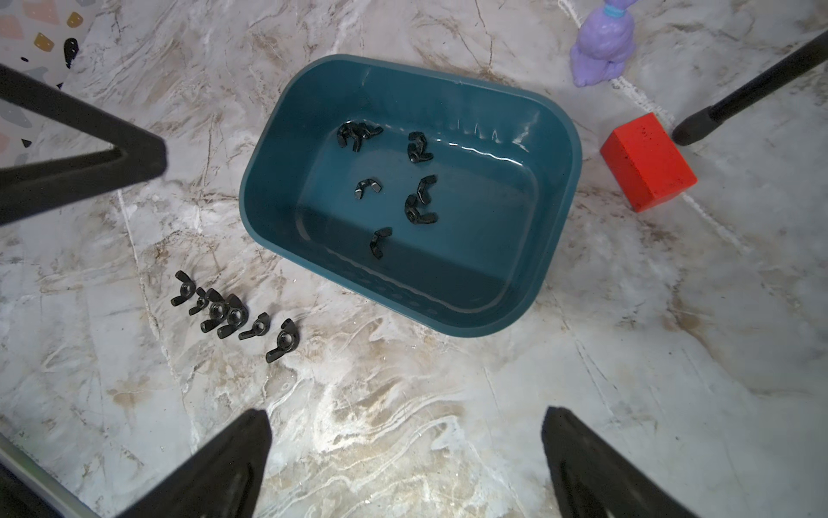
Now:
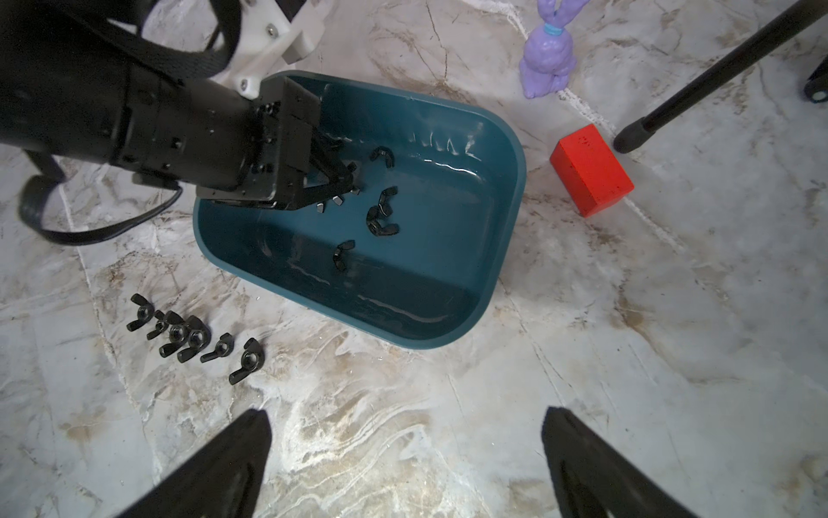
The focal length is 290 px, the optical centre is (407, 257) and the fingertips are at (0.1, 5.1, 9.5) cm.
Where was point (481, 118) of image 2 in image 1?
[534, 103]
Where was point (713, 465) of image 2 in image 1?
[776, 484]
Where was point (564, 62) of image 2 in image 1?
[623, 47]
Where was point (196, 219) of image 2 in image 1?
[242, 198]
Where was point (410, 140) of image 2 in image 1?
[453, 127]
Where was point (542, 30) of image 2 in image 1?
[601, 12]
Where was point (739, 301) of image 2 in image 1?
[813, 308]
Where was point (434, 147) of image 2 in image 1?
[476, 135]
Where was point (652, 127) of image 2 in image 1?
[720, 118]
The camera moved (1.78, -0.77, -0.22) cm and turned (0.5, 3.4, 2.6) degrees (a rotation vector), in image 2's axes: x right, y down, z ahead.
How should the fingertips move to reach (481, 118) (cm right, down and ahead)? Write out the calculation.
Match in image 1: (534, 103)
Lens distortion: small
With the camera's turn undone = (534, 103) rotated by (-0.5, -3.4, -2.6) degrees = (507, 105)
Disparity in x = 507 - 481 = 26 px
Pixels from centre = 507 - 407 = 100 px
Depth = (focal length · move right - pixels from centre · move ahead) / disparity = (290 · 1.78 - 100 · (-0.22)) / 26 = (516.2 - (-22)) / 26 = 538.2 / 26 = 20.7 cm
Right of the camera ≈ 5.2 cm
Down from the camera ≈ -9.2 cm
From the fingertips = (right, down, depth) - fingertips = (5.2, -9.2, 20.7) - (0.1, 5.1, 9.5) = (5.1, -14.3, 11.2) cm
Between the fingers? no
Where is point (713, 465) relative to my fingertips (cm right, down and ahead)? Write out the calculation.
Match in image 1: (776, 484)
Lens distortion: small
With the camera's turn undone = (776, 484) rotated by (-0.5, -3.4, -2.6) degrees = (745, 456)
Disparity in x = 745 - 713 = 32 px
Pixels from centre = 745 - 407 = 338 px
Depth = (focal length · move right - pixels from centre · move ahead) / disparity = (290 · 1.78 - 338 · (-0.22)) / 32 = (516.2 - (-74.36)) / 32 = 590.56 / 32 = 18.5 cm
Right of the camera ≈ 19.5 cm
Down from the camera ≈ 12.5 cm
From the fingertips = (right, down, depth) - fingertips = (19.5, 12.5, 18.5) - (0.1, 5.1, 9.5) = (19.4, 7.4, 9.0) cm
Between the fingers? no
